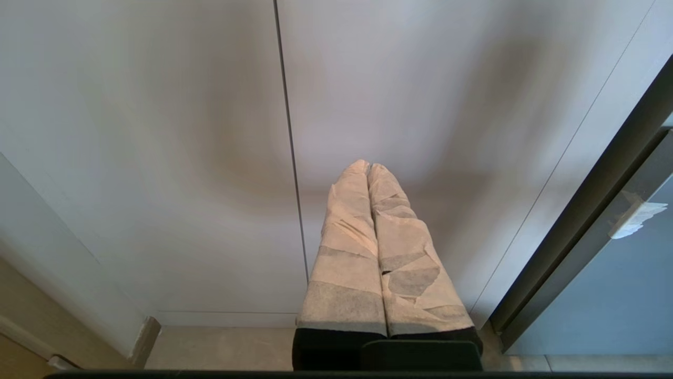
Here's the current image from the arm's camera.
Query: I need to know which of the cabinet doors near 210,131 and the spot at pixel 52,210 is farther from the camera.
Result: The spot at pixel 52,210
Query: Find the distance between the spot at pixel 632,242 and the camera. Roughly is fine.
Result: 578 mm
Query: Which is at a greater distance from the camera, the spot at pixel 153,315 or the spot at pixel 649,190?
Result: The spot at pixel 153,315
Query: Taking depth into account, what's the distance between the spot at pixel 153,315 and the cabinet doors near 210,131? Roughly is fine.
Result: 687 mm
